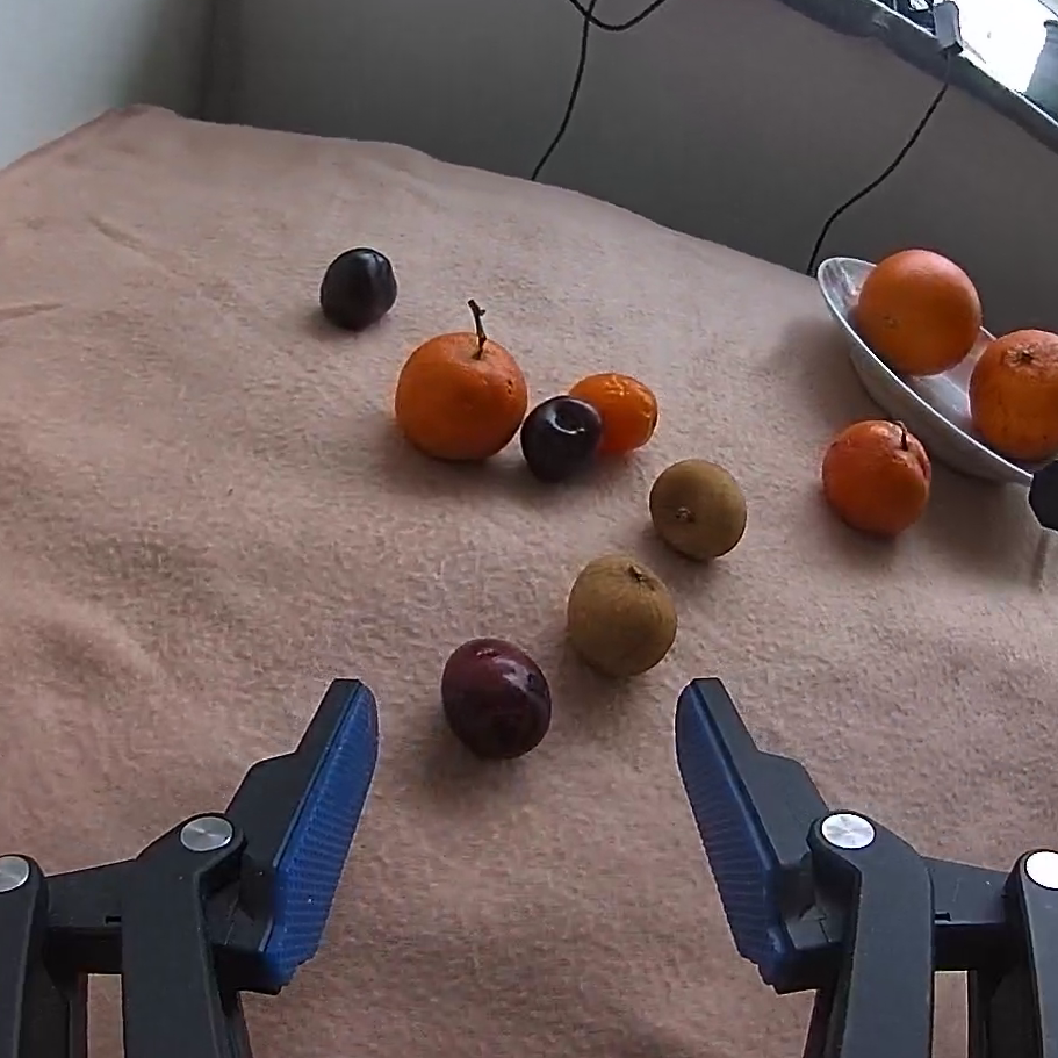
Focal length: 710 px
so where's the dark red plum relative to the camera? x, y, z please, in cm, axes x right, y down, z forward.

(-0.6, 3.5, 13.2)

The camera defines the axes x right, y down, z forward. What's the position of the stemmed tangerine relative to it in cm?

(-1.8, -3.0, 18.7)

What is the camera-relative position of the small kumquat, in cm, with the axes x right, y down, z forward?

(2.9, -3.1, 21.4)

